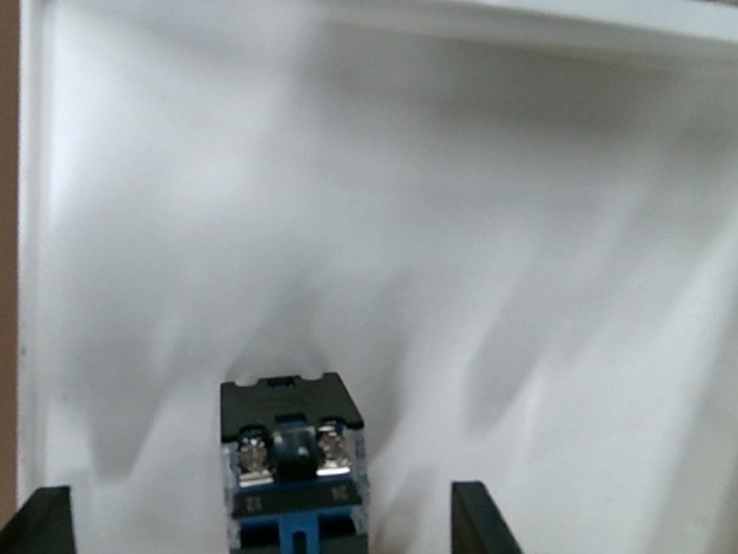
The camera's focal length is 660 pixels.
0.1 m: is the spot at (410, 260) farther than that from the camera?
yes

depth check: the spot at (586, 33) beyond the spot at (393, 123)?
no

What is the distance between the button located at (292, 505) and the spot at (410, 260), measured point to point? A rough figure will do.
0.06 m or so.

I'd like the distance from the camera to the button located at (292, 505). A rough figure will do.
Estimated at 0.14 m.

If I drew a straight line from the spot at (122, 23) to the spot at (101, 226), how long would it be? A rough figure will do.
It comes to 0.04 m.

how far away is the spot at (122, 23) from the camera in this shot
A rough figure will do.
That's 0.12 m.

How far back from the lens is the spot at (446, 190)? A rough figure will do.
That's 0.16 m.

